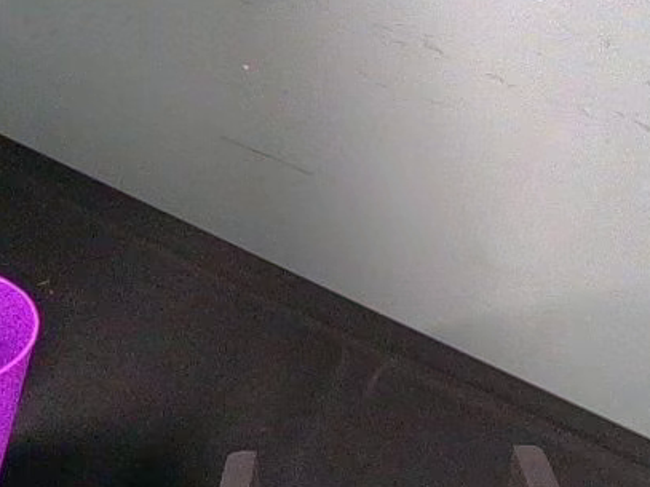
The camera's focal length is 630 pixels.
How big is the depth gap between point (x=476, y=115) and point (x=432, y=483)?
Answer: approx. 33.1 cm
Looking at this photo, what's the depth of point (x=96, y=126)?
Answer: approx. 81.0 cm
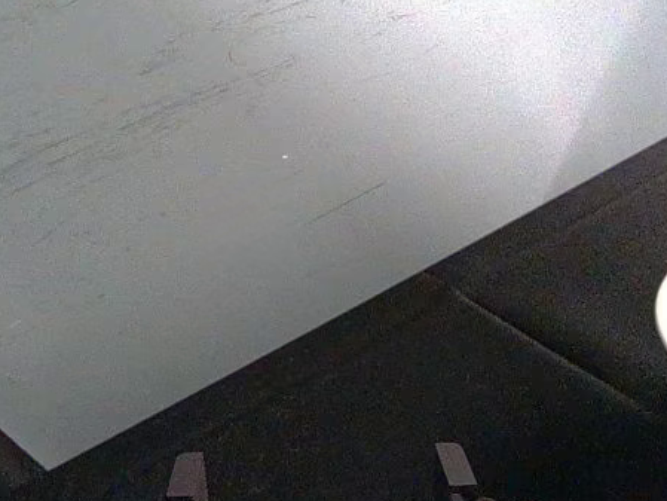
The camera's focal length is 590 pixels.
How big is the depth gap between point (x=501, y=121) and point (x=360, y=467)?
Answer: approx. 48.1 cm
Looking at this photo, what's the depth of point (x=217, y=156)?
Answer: approx. 65.7 cm
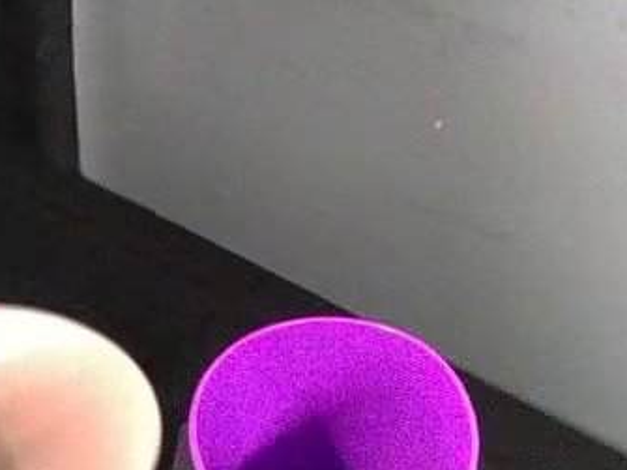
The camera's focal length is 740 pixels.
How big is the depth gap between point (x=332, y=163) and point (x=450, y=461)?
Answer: approx. 64.6 cm
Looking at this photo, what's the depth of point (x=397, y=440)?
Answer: approx. 16.4 cm
